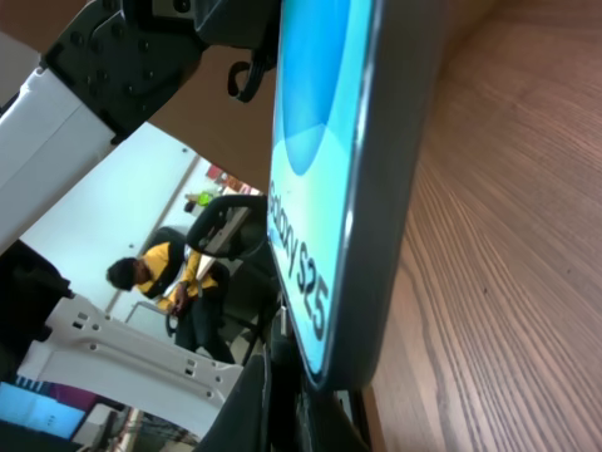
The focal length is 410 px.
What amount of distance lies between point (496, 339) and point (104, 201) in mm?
2468

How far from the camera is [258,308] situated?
2.716m

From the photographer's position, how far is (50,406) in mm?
1496

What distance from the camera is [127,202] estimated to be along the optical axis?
243.6 centimetres

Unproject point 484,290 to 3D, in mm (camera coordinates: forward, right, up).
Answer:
(426, 189, -67)

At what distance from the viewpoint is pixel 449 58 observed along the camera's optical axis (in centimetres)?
73.9

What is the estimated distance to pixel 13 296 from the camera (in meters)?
0.315

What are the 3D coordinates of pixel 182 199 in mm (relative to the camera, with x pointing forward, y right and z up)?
(2448, -723, 164)

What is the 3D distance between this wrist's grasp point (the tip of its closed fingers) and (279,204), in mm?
40

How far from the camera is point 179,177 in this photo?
7.820 ft

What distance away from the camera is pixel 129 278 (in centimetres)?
242.2

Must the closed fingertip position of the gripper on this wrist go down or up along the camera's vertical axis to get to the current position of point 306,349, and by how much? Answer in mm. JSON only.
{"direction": "up", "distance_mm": 17}

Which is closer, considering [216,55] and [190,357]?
[190,357]

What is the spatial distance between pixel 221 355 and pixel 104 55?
2486 millimetres

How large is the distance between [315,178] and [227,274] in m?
2.462

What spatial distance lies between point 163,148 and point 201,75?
1712 millimetres

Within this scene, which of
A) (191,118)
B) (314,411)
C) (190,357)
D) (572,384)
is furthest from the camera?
(191,118)

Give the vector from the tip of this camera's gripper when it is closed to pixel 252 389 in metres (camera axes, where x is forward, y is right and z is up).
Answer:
(-0.022, -0.005, 0.005)

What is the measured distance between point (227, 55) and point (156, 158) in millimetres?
1783

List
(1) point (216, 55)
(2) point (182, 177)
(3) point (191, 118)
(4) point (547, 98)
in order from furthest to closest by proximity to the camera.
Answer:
(2) point (182, 177) → (3) point (191, 118) → (1) point (216, 55) → (4) point (547, 98)

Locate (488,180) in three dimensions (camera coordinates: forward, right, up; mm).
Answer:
(503, 228, 56)

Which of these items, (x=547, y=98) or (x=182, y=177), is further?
(x=182, y=177)

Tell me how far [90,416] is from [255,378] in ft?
6.174

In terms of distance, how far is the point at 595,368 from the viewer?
1.009 ft

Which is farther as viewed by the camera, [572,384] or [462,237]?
[462,237]

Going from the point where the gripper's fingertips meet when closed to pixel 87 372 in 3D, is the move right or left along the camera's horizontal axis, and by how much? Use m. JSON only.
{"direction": "left", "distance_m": 0.178}

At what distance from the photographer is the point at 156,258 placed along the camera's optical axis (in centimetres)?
246.1
